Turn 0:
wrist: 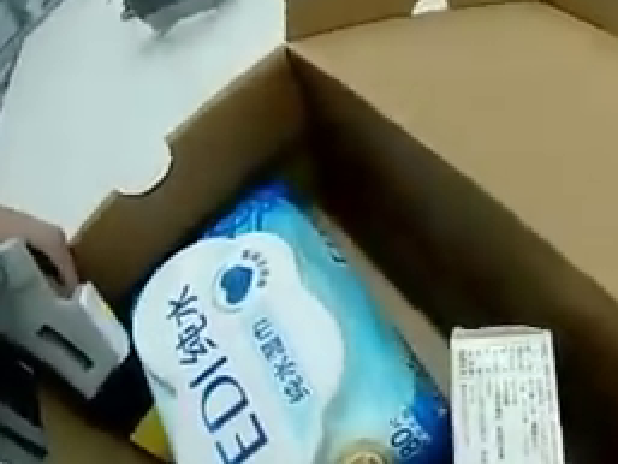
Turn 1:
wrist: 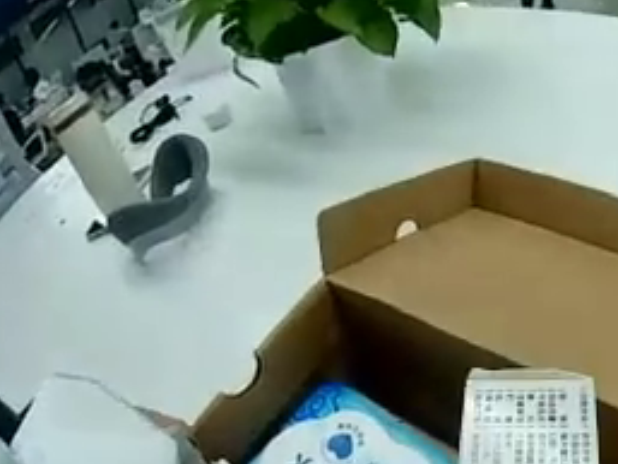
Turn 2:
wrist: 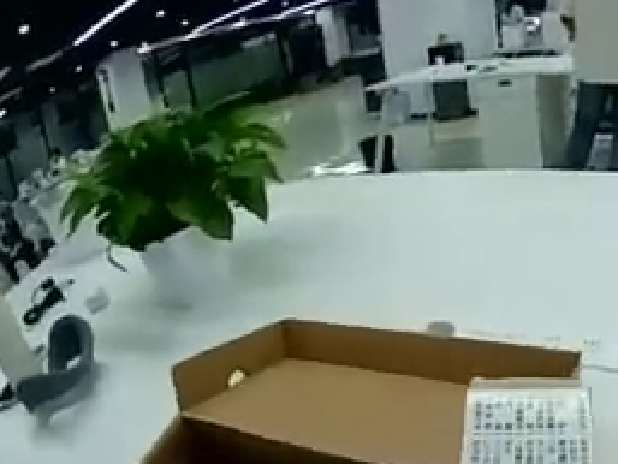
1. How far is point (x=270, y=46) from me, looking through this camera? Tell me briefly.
Around 244.3 inches.
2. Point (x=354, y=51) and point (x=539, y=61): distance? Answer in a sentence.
The distance is about 119.9 inches.
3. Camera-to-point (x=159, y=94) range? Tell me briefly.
240.6 inches from the camera.
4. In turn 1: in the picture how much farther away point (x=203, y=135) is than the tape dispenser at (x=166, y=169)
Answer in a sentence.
Point (x=203, y=135) is farther by 8.7 inches.
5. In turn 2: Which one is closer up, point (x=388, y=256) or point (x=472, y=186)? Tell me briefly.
Looks like point (x=388, y=256).
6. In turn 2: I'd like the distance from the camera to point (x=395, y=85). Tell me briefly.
Depth: 147.1 inches.
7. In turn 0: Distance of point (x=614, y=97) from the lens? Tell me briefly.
About 6.3 inches.
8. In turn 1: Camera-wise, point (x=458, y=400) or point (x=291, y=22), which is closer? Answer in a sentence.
Point (x=458, y=400) is the nearer one.
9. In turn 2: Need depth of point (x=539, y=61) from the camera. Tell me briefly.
Looks like 130.0 inches.
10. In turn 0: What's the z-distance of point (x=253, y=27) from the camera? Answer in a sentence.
The camera is 17.6 inches from point (x=253, y=27).
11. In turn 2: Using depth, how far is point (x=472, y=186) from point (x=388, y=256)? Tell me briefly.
Just about 12.1 inches.
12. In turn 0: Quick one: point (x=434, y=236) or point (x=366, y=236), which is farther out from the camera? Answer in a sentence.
Point (x=366, y=236) is deeper.
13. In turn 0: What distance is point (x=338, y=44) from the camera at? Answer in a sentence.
It's 7.8 inches away.
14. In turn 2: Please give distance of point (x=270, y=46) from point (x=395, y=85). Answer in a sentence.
My estimate is 118.6 inches.
